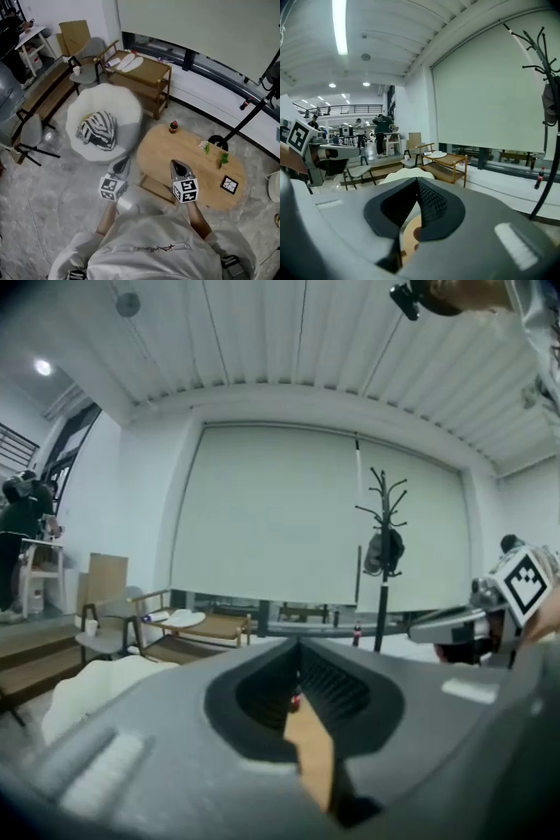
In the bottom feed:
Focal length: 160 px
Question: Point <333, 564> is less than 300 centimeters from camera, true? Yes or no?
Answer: yes

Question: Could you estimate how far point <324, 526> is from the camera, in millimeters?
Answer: 1409 millimeters

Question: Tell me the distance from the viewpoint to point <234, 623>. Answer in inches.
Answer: 37.4 inches

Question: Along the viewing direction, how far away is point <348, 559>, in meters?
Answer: 1.395 meters

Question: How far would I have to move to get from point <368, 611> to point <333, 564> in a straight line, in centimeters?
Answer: 56.0 centimeters

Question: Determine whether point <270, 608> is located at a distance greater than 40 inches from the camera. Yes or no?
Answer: yes

